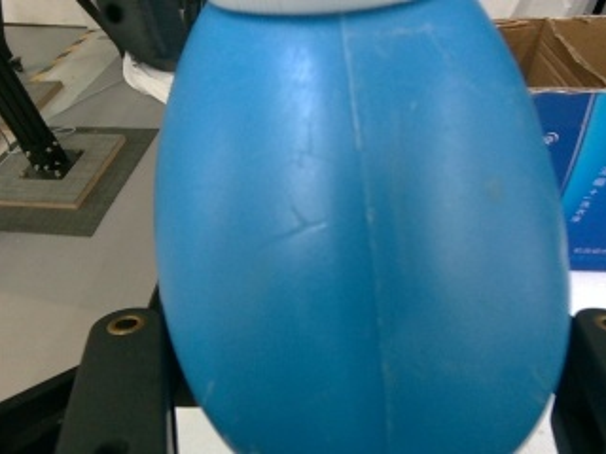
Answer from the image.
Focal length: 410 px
Between the point at column 142, row 25 and the point at column 17, row 190, which is nearer the lens? Use a full sentence.
Between the point at column 142, row 25 and the point at column 17, row 190, the nearer to the camera turns out to be the point at column 142, row 25.

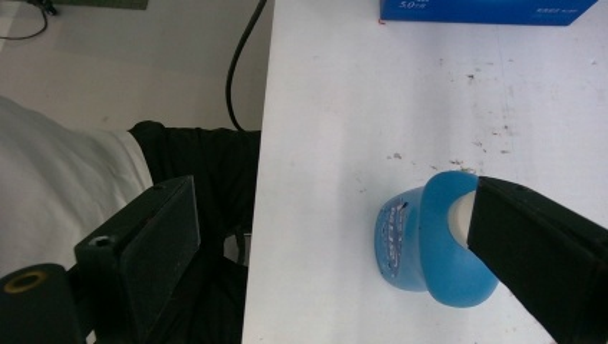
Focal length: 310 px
Between the point at column 273, row 55 and the point at column 149, row 98, which is nearer the lens? Use a full sentence.
Between the point at column 273, row 55 and the point at column 149, row 98, the nearer to the camera turns out to be the point at column 273, row 55.

